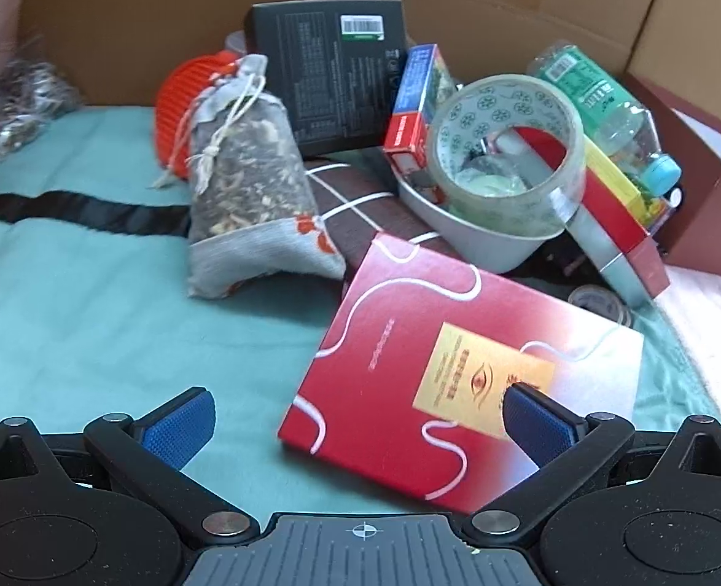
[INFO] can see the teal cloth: 1
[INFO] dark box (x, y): (330, 72)
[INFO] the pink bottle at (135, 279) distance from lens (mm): pink bottle not visible
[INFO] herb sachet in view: 1
